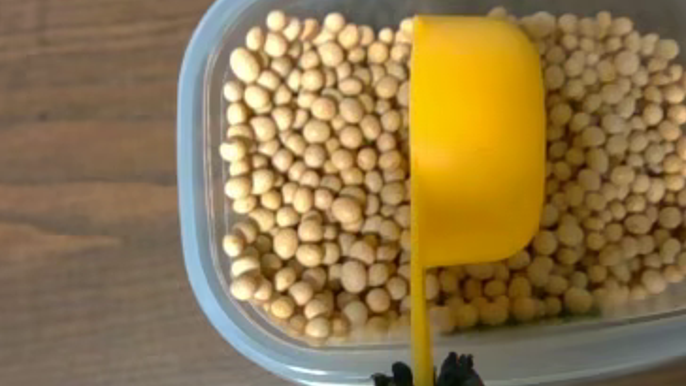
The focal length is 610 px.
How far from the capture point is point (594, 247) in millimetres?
171

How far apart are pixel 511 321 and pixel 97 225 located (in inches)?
6.28

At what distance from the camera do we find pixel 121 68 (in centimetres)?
25.2

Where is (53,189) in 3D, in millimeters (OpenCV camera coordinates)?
(-109, -1, 245)

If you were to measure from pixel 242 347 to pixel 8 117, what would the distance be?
6.33 inches

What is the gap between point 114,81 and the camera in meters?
0.252

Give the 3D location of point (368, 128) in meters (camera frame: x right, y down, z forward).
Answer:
(0.008, -0.018, 0.171)

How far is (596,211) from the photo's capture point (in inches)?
6.83

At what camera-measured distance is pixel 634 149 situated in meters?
0.179

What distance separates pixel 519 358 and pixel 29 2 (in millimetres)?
238

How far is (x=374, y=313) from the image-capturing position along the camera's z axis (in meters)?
0.159

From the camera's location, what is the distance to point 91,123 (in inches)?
9.80

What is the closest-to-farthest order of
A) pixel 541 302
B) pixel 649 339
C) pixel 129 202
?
pixel 649 339
pixel 541 302
pixel 129 202

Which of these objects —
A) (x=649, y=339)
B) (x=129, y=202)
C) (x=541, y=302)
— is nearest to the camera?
(x=649, y=339)

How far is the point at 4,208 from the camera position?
0.246 metres

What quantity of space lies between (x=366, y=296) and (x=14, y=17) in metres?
0.197

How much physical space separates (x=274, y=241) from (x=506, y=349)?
0.219ft

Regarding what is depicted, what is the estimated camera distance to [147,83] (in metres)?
0.250

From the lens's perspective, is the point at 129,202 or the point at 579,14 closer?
the point at 579,14

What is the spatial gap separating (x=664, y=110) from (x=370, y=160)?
95 millimetres

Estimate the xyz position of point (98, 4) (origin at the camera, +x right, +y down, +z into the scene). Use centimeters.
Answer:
(-9.7, -7.6, 26.0)

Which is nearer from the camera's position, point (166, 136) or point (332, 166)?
point (332, 166)
